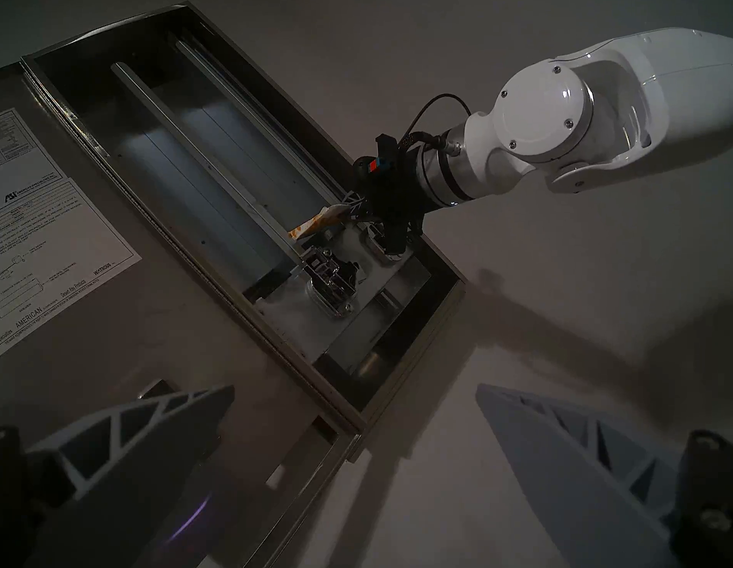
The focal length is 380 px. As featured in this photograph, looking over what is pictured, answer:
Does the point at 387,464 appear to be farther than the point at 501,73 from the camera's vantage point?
No

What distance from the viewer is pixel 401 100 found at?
748mm

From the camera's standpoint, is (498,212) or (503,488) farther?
(498,212)

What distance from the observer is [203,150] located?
1.606 ft

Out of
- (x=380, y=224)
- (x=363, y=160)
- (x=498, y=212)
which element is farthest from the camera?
(x=498, y=212)

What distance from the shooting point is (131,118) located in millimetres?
540

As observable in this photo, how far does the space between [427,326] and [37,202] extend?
50.0 cm

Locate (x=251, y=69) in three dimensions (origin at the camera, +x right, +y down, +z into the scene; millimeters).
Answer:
(-177, -336, 552)

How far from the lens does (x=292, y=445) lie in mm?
396

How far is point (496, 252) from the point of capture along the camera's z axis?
734mm

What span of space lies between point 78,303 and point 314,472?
316 millimetres

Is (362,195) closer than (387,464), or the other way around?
(362,195)

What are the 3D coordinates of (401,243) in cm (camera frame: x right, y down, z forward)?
(4.3, -4.8, 45.2)

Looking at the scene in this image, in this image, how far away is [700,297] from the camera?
637mm

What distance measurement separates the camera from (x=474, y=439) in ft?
1.79

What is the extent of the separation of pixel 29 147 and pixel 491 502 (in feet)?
2.51

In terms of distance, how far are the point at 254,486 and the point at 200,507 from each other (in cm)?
5.6

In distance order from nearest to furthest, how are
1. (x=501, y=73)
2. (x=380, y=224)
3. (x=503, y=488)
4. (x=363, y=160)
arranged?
1. (x=363, y=160)
2. (x=380, y=224)
3. (x=503, y=488)
4. (x=501, y=73)

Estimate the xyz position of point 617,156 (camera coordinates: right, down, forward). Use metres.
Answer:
(0.198, -0.100, 0.276)

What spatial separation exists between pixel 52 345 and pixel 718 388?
1.13 m

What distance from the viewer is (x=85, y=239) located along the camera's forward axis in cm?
36.5

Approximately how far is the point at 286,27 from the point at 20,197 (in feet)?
2.07

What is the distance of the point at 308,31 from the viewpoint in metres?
0.76
